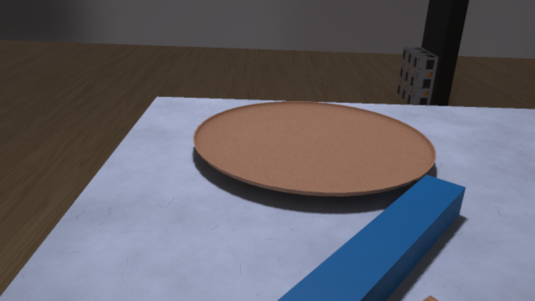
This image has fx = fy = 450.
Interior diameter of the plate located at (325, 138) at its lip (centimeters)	23.6
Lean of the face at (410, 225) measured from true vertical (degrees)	90
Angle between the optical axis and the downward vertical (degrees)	67
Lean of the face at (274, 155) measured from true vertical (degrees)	90
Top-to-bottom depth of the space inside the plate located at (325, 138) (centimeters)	1.3
